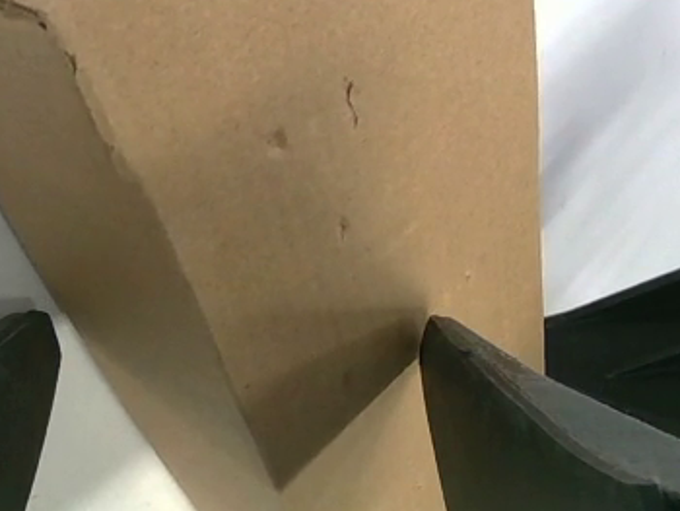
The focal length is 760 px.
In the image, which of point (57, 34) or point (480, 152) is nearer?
point (57, 34)

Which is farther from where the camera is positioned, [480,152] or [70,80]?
[480,152]

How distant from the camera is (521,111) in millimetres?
150

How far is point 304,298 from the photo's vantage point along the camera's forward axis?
0.120 meters

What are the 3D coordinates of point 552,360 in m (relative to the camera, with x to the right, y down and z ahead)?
(0.065, 0.032, 0.244)

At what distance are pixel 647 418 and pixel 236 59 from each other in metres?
0.179

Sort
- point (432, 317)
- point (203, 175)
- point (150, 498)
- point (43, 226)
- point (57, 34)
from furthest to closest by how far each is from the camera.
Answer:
1. point (150, 498)
2. point (432, 317)
3. point (43, 226)
4. point (203, 175)
5. point (57, 34)

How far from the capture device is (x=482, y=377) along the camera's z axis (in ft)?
0.363

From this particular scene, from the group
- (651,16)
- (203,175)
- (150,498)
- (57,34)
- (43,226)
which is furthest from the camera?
(651,16)

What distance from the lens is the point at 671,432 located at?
0.219m

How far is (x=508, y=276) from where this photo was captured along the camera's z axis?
0.565 ft

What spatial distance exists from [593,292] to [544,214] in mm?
92

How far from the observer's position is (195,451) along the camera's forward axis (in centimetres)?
15.5

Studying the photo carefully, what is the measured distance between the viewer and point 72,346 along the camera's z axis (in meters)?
0.153

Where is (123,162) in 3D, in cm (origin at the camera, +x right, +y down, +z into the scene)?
(-2.6, -1.1, 8.7)

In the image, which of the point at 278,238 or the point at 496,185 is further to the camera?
the point at 496,185

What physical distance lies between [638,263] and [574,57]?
18.1 cm

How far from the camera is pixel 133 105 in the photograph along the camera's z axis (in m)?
0.084

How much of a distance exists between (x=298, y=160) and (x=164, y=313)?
0.101ft

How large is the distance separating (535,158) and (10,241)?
0.347 ft

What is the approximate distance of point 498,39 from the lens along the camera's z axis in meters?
0.135

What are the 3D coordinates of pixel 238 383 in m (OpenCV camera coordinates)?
(-0.016, 0.019, 0.115)
